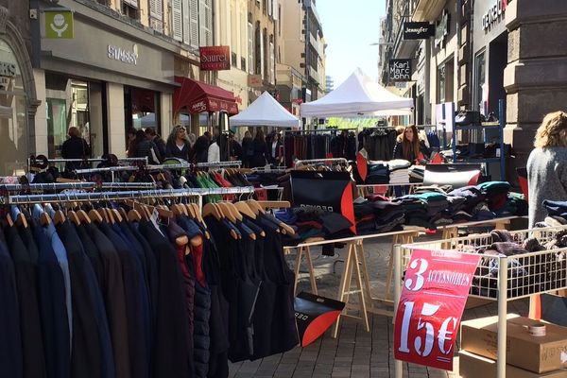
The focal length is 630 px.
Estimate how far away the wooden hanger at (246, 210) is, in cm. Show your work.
Edge pixels: (239, 201), (254, 219)
Actual size ≈ 14.1 cm
Size in the image = √((254 − 239)² + (219 − 201)²) = 23 px
Depth = focal length × actual size ÷ size in the image = 630 × 14.1 ÷ 23 = 386.2 cm
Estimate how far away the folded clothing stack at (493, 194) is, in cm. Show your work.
Edge pixels: (477, 186), (510, 186)
Actual size ≈ 31.1 cm
Size in the image = 510 − 477 = 33 px
Depth = focal length × actual size ÷ size in the image = 630 × 31.1 ÷ 33 = 593.7 cm
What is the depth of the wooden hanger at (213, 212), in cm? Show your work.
Edge pixels: (202, 214), (222, 214)
Actual size ≈ 11.7 cm
Size in the image = 222 − 202 = 20 px
Depth = focal length × actual size ÷ size in the image = 630 × 11.7 ÷ 20 = 368.6 cm
